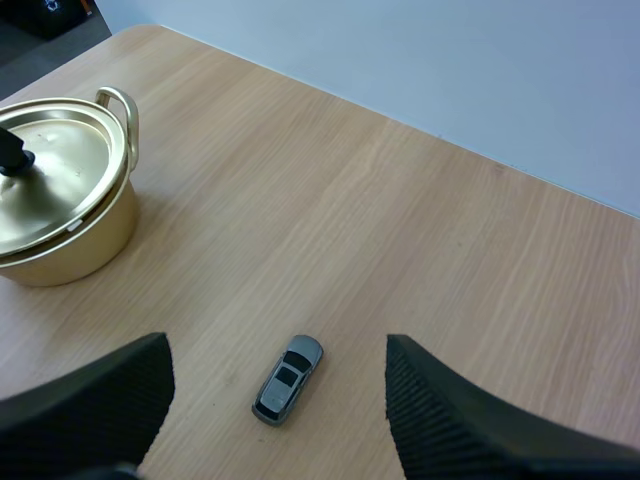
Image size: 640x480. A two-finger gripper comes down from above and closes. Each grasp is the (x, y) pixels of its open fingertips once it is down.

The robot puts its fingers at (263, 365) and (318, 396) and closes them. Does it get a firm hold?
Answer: Yes

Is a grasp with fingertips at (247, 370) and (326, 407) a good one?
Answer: Yes

